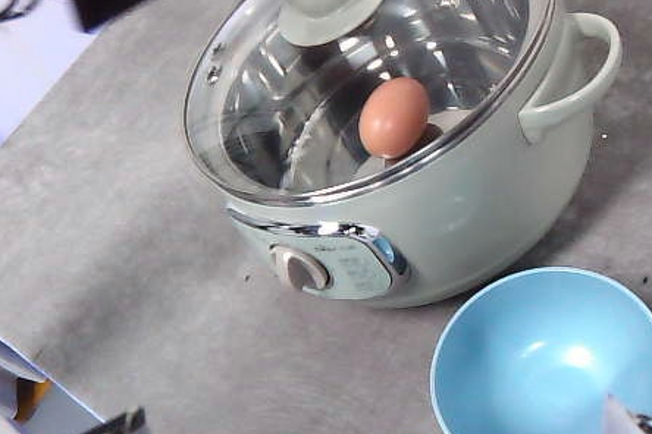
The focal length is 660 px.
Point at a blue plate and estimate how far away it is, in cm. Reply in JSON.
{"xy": [530, 355], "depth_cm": 38.5}
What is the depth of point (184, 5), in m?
0.79
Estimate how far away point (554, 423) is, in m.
0.36
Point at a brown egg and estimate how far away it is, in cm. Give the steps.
Position in the image: (394, 116)
Edges: (360, 118), (426, 118)
Span in the image = 426 - 360 = 66 px
Actual span ~ 4.4 cm
Distance = focal length * actual span / span in the image = 660 * 4.4 / 66 = 44.0 cm
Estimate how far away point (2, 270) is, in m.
0.67
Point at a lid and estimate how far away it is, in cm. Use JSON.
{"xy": [458, 22], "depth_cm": 43.7}
